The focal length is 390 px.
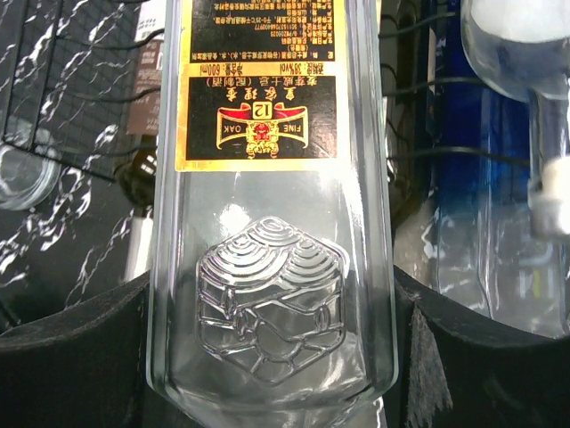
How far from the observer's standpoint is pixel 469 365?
0.063 meters

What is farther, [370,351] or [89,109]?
[89,109]

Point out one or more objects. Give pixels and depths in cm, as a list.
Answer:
- wine bottle (268, 224): 9.7 cm
- blue bottle (465, 178): 31.0 cm
- gold-and-black label (257, 99): 10.1 cm
- wine rack (68, 89): 43.2 cm

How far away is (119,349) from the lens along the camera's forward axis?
8.7 cm

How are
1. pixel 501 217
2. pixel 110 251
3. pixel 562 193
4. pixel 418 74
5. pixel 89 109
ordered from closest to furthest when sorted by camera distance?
pixel 562 193, pixel 418 74, pixel 501 217, pixel 110 251, pixel 89 109

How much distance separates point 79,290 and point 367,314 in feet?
1.224

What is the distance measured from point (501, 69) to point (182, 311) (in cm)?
18.3

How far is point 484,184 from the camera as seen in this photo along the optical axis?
12.05 inches

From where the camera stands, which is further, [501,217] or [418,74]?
[501,217]

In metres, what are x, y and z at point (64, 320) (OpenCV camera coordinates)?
(-0.048, 0.023, 0.085)

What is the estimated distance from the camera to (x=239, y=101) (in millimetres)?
101

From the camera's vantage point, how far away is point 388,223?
0.337 ft

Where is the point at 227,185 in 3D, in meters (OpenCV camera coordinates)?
(-0.014, -0.007, 0.098)

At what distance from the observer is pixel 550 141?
0.158 metres

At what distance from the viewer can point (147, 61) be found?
309 millimetres

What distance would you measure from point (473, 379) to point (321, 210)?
0.165 feet

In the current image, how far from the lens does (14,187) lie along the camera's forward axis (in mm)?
381

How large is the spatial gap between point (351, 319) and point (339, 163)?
39mm
